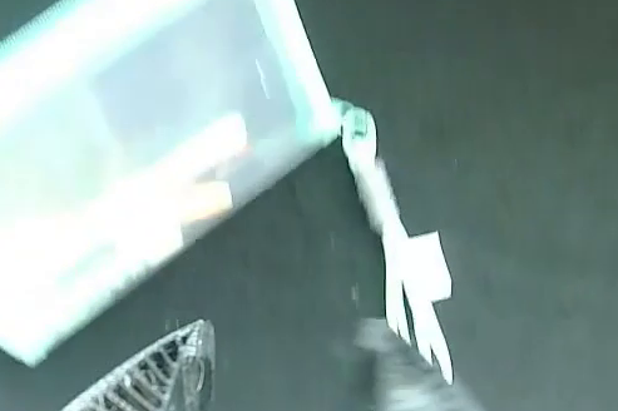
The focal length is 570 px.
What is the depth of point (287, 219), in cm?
35.3
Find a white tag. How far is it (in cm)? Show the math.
Position in the image: (426, 265)
Edge pixels: (416, 236), (434, 301)
Span in the image = sqrt((434 - 416)^2 + (301 - 236)^2) = 67 px
Actual span: about 4.0 cm
Depth = focal length * actual span / span in the image = 570 * 4.0 / 67 = 34.0 cm
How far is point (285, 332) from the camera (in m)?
0.338
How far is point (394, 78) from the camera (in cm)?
36.6
